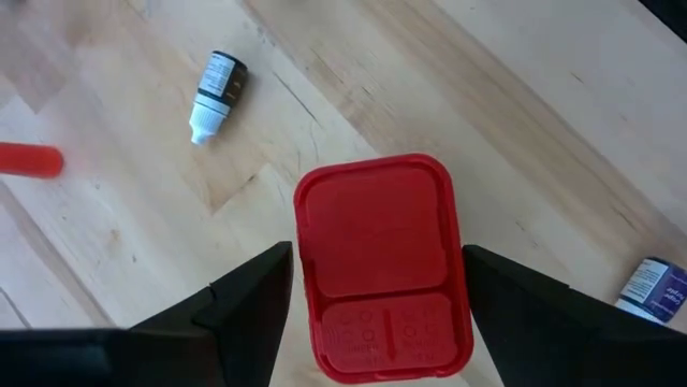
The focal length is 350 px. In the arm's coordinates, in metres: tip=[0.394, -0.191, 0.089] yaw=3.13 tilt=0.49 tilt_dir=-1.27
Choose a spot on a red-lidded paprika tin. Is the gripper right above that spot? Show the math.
Red-lidded paprika tin: at (382, 268)
Where the gripper would land: (378, 257)
Error right in the picture ≈ 0.001 m
Error up in the picture ≈ -0.002 m
Picture right, in the arm's axes = (cos(yaw), sin(yaw)) = (cos(3.13), sin(3.13)) = (-1.000, 0.012)
Picture up, in the arm's axes = (-sin(yaw), cos(yaw)) = (-0.012, -1.000)
Move = error right · picture right + error up · picture up = 0.001 · (-1.000, 0.012) + (-0.002) · (-0.012, -1.000) = (-0.001, 0.002) m
New position = tip + move = (0.394, -0.191) + (-0.001, 0.002) = (0.393, -0.189) m
Length of the move = √((-0.001)² + 0.002²) = 0.002 m
Lined up (within 0.02 m)? 0.002 < 0.02, so yes
